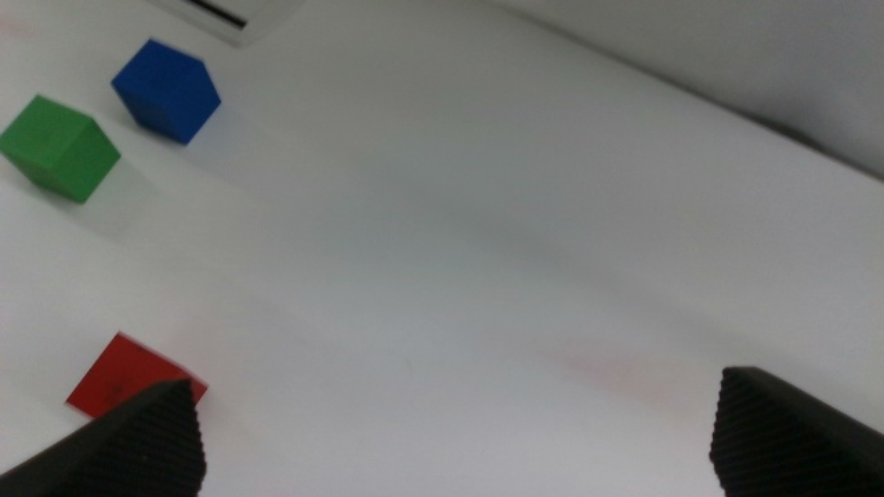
Prompt: How far left or right should I steer the arm to line up with the blue cube? In mm, please. No need to be exact.
Response: 216 mm left to line up with the blue cube.

Prompt: From the fingertips, how far forward (along the gripper axis) is the blue cube? In mm, please. No need to be exact.
Response: About 382 mm, forward only.

Prompt: Looking at the wrist camera feed, what's the up/down separation between the blue cube and the gripper's pointing line? In mm, please. No need to be exact.
Response: The blue cube is 25 mm up.

